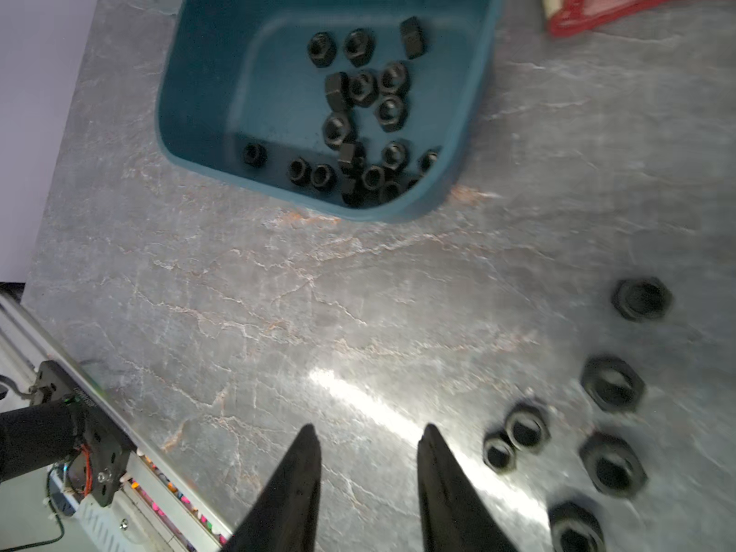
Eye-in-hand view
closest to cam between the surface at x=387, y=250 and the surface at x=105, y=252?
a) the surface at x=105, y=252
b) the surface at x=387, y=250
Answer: b
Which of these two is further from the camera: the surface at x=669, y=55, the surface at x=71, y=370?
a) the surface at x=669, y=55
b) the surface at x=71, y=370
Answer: b
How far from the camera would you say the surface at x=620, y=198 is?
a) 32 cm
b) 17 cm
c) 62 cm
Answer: b
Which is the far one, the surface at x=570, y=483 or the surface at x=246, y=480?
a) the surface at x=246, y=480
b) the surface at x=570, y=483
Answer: a
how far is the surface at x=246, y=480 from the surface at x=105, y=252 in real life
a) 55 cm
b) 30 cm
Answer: b
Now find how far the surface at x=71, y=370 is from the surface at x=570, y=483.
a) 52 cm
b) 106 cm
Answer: a
